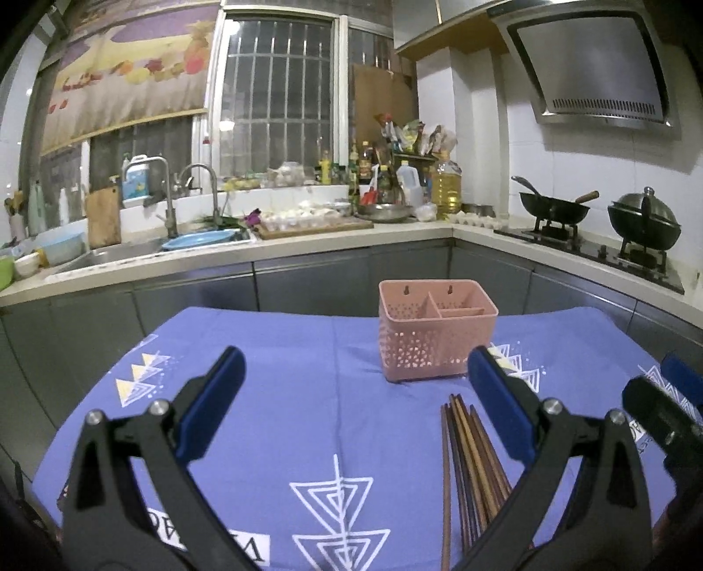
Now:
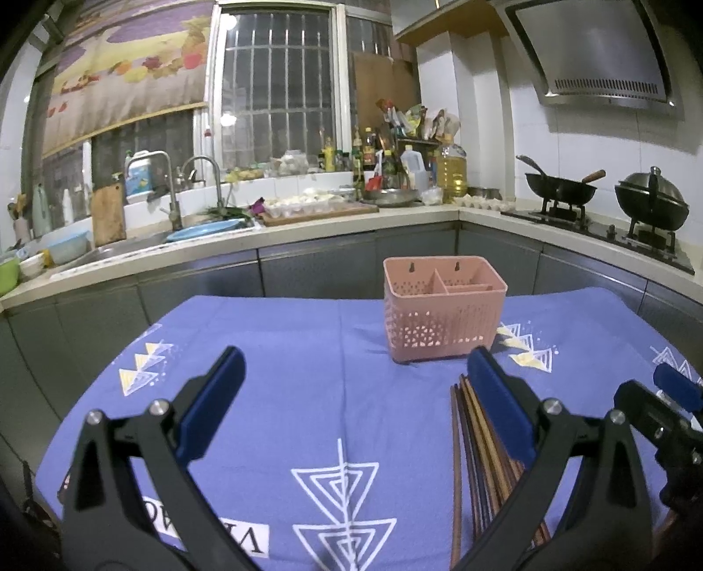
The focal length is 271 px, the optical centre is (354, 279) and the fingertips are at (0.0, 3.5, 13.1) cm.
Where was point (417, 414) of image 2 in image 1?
[409, 432]
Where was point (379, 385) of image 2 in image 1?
[373, 402]
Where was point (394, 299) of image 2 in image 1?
[389, 322]
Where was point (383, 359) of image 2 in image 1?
[377, 378]
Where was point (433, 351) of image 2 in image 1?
[425, 371]
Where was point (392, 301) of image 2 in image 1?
[387, 324]
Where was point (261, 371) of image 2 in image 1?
[258, 384]
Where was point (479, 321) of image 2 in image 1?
[469, 344]
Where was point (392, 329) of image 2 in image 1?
[386, 350]
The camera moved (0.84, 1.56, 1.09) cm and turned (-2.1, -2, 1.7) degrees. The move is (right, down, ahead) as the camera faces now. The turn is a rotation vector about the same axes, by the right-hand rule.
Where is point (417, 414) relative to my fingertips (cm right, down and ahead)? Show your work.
In image 1: (409, 432)
Lens distortion: too large to triangulate
Depth by eye ≈ 26.9 cm
Right of the camera ≈ 7.0 cm
Down from the camera ≈ 15.0 cm
Offset = (right, down, depth) − fingertips = (7.0, 15.0, 26.9) − (0.0, 3.5, 13.1) = (7.0, 11.5, 13.8) cm
If I closed now, would that point be between the fingertips? no
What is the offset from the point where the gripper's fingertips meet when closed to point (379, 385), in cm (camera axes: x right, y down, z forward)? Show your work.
In image 1: (373, 402)
Lens distortion: small
With the camera's turn undone = (373, 402) rotated by (2.1, 2, -1.7) degrees = (386, 390)
Parallax in x = 386 − 379 = 7 px, too small to triangulate
Depth by eye ≈ 31.6 cm
Right of the camera ≈ 3.1 cm
Down from the camera ≈ 13.1 cm
Offset = (right, down, depth) − fingertips = (3.1, 13.1, 31.6) − (0.0, 3.5, 13.1) = (3.1, 9.6, 18.5) cm
If I closed now, would that point be between the fingertips? no
